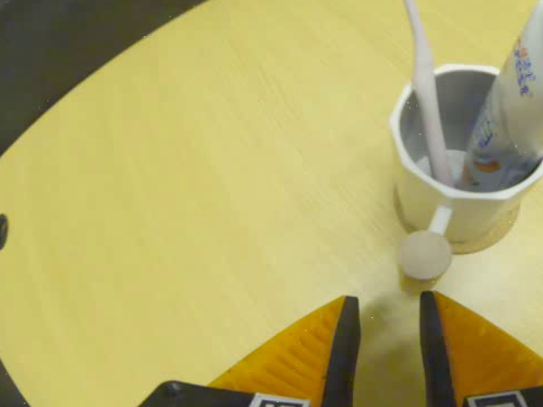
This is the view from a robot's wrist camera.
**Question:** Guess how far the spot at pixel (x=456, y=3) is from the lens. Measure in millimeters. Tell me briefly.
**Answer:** Relative to the camera, the spot at pixel (x=456, y=3) sits at a depth of 304 mm.

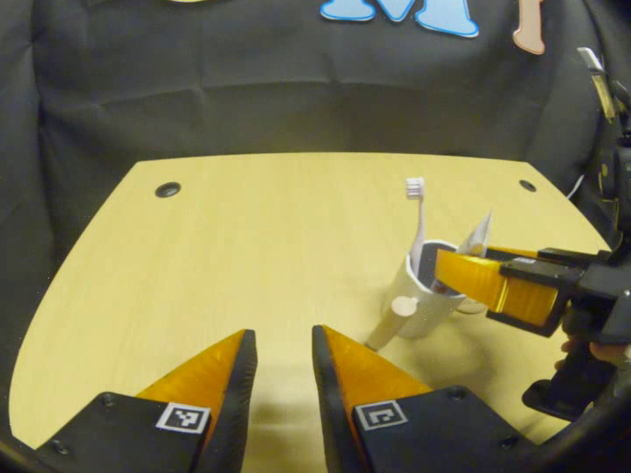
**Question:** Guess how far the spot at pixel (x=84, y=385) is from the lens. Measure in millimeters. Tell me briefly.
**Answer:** Relative to the camera, the spot at pixel (x=84, y=385) sits at a depth of 204 mm.

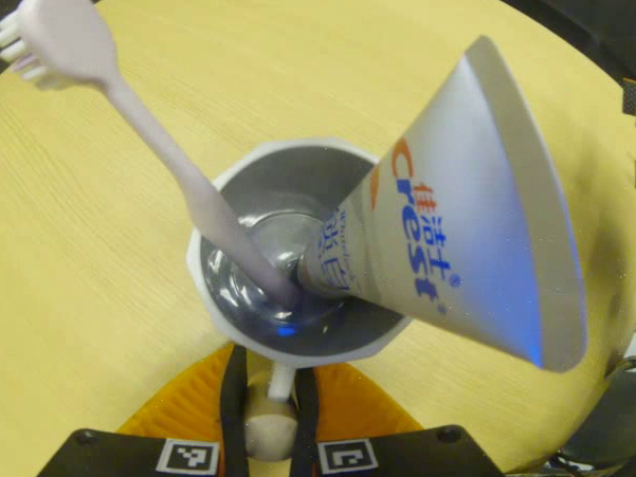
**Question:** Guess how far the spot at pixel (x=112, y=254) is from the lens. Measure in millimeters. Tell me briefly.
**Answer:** Relative to the camera, the spot at pixel (x=112, y=254) sits at a depth of 194 mm.

